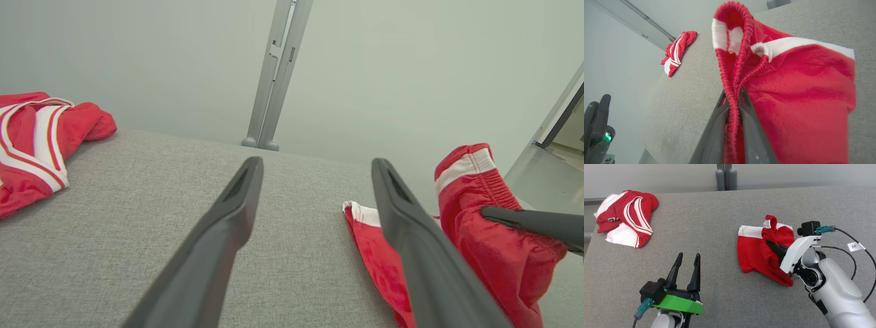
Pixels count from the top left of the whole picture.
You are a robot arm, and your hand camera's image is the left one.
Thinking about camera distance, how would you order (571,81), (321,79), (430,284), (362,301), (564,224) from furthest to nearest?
(571,81), (321,79), (362,301), (564,224), (430,284)

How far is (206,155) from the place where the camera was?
38.3 centimetres

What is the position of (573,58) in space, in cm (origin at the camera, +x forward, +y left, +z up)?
(79.5, -92.8, 34.7)

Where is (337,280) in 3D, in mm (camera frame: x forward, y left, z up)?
(254, -43, -108)

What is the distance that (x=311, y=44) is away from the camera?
2.145ft

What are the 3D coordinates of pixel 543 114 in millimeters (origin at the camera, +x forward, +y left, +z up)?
(892, -900, 174)

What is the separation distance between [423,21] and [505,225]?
0.639 m

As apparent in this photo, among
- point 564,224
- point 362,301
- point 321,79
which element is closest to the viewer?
point 564,224

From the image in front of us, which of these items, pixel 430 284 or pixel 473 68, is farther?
pixel 473 68

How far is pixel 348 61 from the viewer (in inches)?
27.14

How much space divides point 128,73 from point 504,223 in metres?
0.734

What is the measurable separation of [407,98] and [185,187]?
68.9 cm

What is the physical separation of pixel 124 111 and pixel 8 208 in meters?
0.517

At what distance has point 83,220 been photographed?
24.2cm

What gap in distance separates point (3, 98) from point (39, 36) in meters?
0.355

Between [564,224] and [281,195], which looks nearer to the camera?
[564,224]

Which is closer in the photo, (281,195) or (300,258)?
(300,258)

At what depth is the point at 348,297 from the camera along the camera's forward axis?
0.241 meters

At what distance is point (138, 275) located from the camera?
0.213 meters

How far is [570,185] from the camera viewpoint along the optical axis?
8.174 ft

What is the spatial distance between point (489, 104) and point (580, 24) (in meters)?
0.367

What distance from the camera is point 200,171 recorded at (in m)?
0.345

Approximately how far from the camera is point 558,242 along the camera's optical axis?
0.183 m
